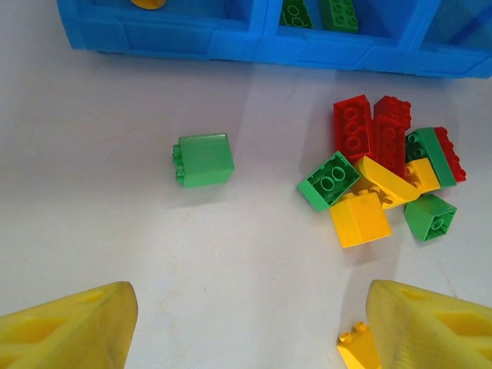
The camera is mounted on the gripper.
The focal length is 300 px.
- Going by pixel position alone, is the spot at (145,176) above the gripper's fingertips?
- Yes.
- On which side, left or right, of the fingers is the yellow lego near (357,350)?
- Right.
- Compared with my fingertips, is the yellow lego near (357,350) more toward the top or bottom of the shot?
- Bottom.
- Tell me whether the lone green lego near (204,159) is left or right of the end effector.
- Left.
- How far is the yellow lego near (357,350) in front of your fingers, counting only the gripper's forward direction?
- Approximately 0.082 m.
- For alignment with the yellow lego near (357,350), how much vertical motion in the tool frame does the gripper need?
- Down by 0.141 m.
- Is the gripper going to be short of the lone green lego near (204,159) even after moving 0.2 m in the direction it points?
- No.
